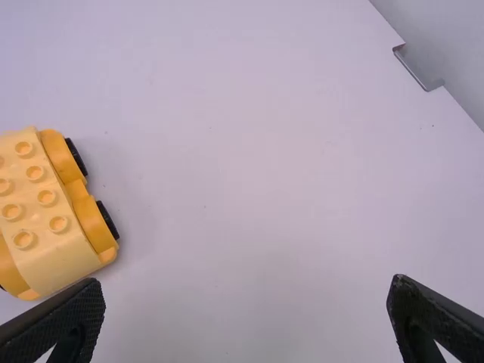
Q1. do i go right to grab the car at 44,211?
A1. No

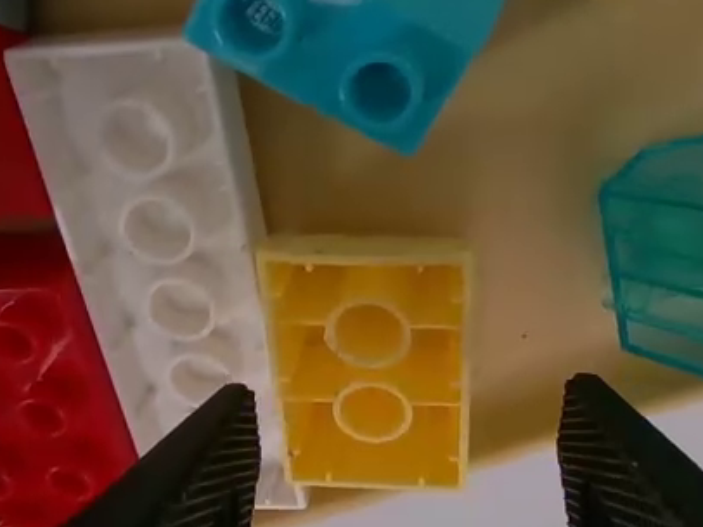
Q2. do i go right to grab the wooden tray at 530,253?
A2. Yes

